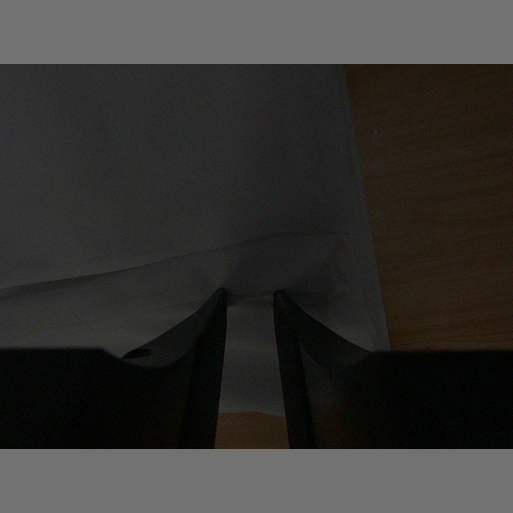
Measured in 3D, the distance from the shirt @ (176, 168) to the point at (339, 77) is 2.7 inches.
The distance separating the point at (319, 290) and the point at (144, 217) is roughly 3.4 inches.
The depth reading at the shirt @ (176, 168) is 5.0 inches.
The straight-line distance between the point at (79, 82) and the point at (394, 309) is 6.4 inches.
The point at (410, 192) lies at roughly 4.7 inches from the camera.
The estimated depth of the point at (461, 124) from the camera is 4.1 inches.
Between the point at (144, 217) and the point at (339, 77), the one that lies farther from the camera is the point at (144, 217).
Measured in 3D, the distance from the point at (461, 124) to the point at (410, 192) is 1.1 inches.
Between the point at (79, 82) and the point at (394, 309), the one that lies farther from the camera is the point at (394, 309).
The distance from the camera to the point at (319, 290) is 5.6 inches.
